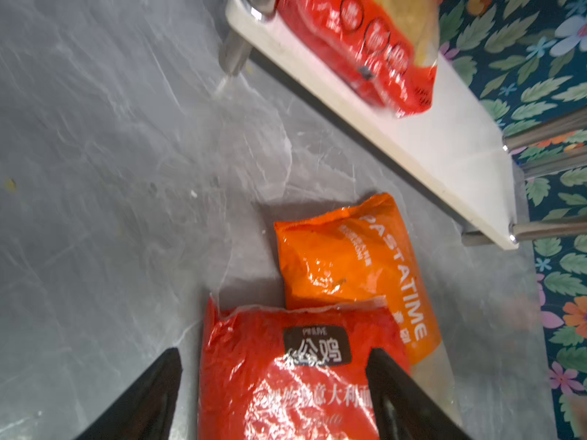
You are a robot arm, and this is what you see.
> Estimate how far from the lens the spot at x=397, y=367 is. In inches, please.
3.1 inches
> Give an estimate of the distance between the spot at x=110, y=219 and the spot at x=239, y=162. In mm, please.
111 millimetres
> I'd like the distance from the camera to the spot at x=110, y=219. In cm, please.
16.1 centimetres
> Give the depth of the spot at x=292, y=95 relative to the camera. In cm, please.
27.9 centimetres
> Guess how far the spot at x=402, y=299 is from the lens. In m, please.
0.245 metres
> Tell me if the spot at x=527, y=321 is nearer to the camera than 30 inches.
yes
